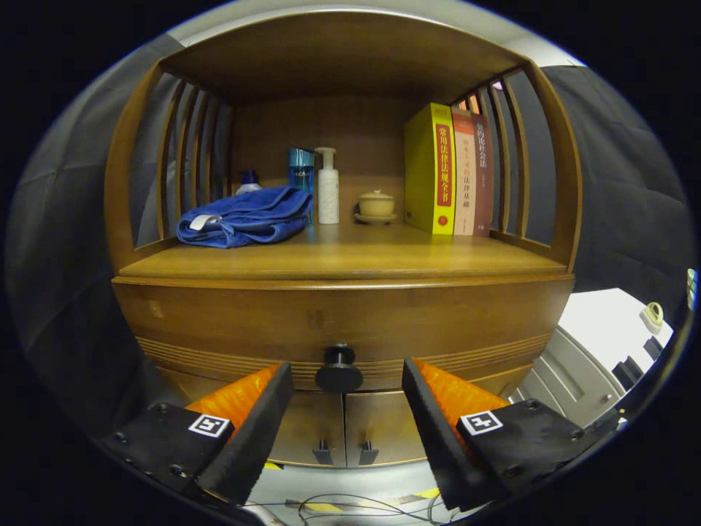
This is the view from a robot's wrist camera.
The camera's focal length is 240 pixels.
**Question:** Looking at this photo, is the folded blue towel at (248, 218) or the white pump bottle at (328, 186) farther from where the picture was taken?
**Answer:** the white pump bottle

**Question:** Between the blue bottle at (301, 169) and the table at (343, 259), which is at greater depth?
**Answer:** the blue bottle

**Question:** Determine whether the spot at pixel (275, 320) is located at a distance greater than 13 centimeters from the camera. Yes or no?
**Answer:** yes

**Question:** Camera distance of the saucer at (375, 219)?
**Answer:** 45.6 centimeters

**Question:** Which is farther away in this picture, the wooden cabinet at (182, 321) or the spot at pixel (465, 389)?
**Answer:** the wooden cabinet at (182, 321)

**Question:** Along the viewing direction, how far away is the spot at pixel (304, 145)?
**Answer:** 47.7 centimeters

